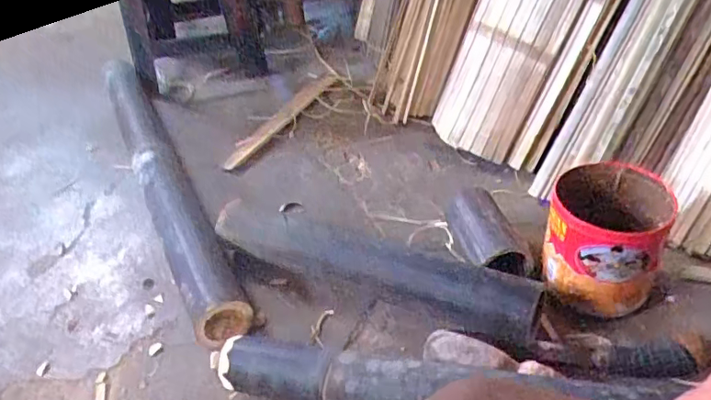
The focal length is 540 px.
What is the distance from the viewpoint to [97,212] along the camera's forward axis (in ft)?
3.352

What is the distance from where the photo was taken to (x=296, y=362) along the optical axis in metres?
0.660

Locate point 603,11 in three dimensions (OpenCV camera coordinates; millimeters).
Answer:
(390, -296, 854)

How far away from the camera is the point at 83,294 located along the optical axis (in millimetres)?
865

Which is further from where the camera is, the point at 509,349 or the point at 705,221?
the point at 705,221

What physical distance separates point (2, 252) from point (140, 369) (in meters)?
0.429

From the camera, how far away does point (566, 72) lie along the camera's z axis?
91.7 cm

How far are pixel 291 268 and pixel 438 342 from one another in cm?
27.4

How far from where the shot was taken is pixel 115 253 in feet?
3.059

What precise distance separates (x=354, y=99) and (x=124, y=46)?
635mm

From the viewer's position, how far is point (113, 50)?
4.639 ft

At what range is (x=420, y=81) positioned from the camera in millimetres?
1102

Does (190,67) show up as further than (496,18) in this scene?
Yes

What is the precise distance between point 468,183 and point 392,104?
0.311 m

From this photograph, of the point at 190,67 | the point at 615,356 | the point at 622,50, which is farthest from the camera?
the point at 190,67

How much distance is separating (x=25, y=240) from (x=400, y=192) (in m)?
0.700

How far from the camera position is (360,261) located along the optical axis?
810 millimetres

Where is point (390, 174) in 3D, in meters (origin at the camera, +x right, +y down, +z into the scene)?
(0.071, -0.050, 1.085)

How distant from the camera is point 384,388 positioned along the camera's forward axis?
587 mm

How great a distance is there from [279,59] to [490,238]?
1.218 metres

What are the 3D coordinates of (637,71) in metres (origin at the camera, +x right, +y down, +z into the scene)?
(0.420, -0.192, 0.812)

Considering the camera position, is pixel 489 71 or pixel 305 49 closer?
pixel 489 71

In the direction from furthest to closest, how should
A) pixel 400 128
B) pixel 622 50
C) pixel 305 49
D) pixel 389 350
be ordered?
pixel 305 49
pixel 400 128
pixel 622 50
pixel 389 350
